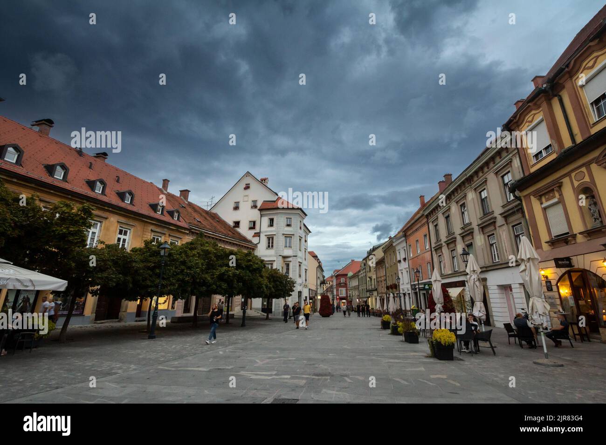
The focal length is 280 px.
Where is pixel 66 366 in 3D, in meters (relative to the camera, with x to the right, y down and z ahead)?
(-6.72, 4.10, 8.07)

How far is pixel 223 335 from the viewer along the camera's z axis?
16484mm

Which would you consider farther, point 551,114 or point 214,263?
point 214,263

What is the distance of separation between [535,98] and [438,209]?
13.8m

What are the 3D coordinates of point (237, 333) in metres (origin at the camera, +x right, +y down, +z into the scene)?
(-4.00, 6.82, 17.36)

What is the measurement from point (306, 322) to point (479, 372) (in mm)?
16792

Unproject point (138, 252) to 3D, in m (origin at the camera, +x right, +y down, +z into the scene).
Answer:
(-9.20, 1.70, 15.87)

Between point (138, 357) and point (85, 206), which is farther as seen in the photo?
point (85, 206)

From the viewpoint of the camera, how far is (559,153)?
43.7ft

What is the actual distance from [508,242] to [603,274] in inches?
256

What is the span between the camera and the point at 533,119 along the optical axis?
15312mm

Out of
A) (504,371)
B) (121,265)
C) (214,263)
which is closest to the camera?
(504,371)

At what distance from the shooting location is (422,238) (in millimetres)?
32219

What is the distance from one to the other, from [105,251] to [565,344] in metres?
20.3

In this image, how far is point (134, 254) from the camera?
15.2m

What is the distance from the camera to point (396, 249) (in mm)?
42000

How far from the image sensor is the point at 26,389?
575cm

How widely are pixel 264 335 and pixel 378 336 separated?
669cm

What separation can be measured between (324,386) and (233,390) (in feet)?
6.15

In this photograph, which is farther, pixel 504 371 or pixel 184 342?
pixel 184 342

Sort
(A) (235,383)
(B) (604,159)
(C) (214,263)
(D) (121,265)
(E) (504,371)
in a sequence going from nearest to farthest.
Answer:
(A) (235,383) < (E) (504,371) < (B) (604,159) < (D) (121,265) < (C) (214,263)

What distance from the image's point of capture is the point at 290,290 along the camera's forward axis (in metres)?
31.1
